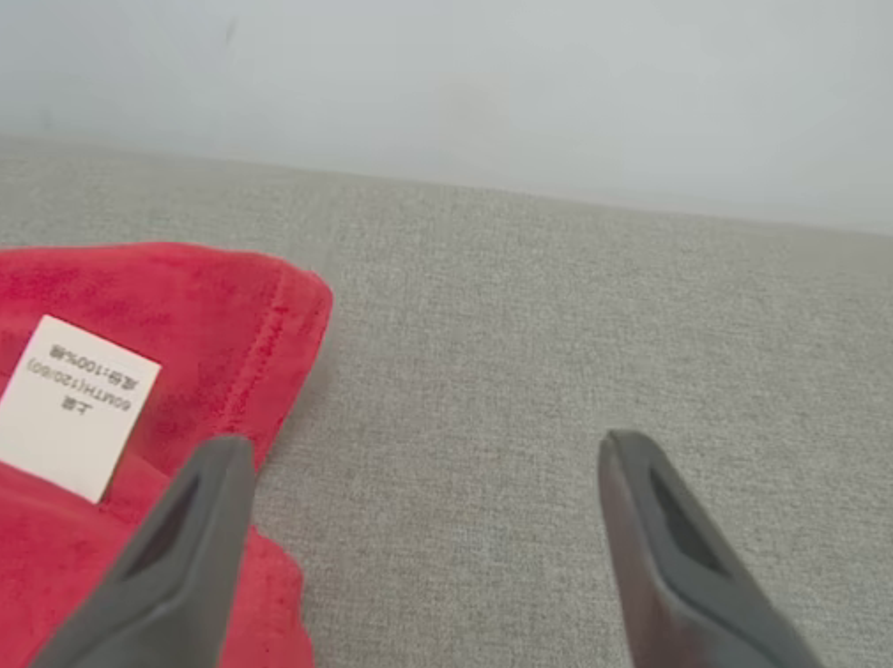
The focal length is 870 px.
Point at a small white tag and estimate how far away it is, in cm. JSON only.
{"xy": [71, 402], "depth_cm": 18.2}
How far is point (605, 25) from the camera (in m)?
0.474
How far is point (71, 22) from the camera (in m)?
0.490
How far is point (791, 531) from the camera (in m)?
0.254
